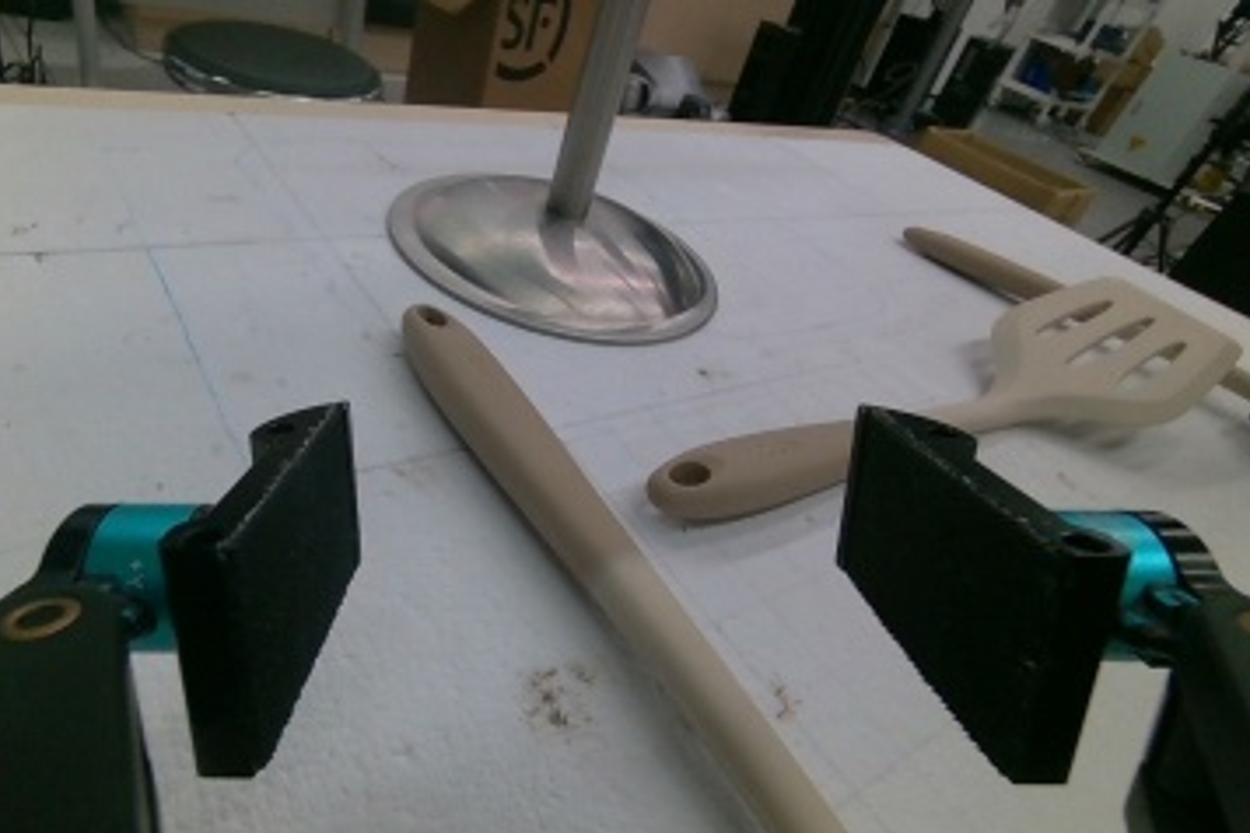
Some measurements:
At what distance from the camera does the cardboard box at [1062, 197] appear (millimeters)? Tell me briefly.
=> 1876 millimeters.
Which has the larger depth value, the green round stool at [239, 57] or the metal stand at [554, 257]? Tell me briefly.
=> Looks like the green round stool.
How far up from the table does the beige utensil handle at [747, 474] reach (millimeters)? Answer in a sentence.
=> It stands 17 millimeters high.
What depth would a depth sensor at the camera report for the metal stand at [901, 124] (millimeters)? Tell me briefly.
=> 3403 millimeters from the camera.
